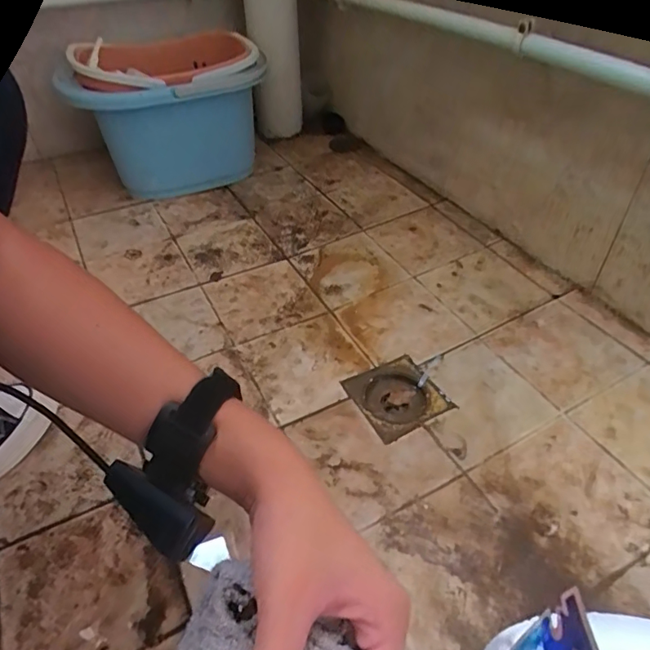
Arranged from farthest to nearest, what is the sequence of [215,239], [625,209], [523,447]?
[215,239], [625,209], [523,447]

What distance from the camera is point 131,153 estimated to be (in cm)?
84.2

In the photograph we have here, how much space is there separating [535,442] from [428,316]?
227mm

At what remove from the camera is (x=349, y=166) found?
1.006 metres

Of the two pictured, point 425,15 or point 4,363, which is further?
point 425,15

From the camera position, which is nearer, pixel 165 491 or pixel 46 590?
pixel 165 491

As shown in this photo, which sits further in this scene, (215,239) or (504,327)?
(215,239)

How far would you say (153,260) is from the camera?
2.602ft

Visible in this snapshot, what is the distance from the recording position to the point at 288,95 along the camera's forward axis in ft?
3.372

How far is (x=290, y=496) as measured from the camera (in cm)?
25.9

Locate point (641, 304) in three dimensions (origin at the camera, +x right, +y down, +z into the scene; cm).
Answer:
(41.6, -2.7, 64.3)

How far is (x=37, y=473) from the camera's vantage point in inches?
20.71

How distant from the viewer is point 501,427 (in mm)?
561

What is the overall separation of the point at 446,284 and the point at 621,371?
256 millimetres

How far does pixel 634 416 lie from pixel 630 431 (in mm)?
28

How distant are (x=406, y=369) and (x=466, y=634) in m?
0.304

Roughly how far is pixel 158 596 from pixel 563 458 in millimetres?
431

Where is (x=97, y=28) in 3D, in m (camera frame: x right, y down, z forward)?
(-0.457, -0.595, 0.983)

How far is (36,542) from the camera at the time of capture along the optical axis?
1.560 ft

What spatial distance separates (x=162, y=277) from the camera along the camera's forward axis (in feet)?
2.499

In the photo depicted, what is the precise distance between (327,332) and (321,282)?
0.105 m

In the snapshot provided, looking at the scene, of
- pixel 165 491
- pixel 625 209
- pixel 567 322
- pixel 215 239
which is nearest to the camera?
pixel 165 491

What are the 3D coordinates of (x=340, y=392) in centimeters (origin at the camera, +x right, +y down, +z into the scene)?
(1.9, 8.4, 60.7)
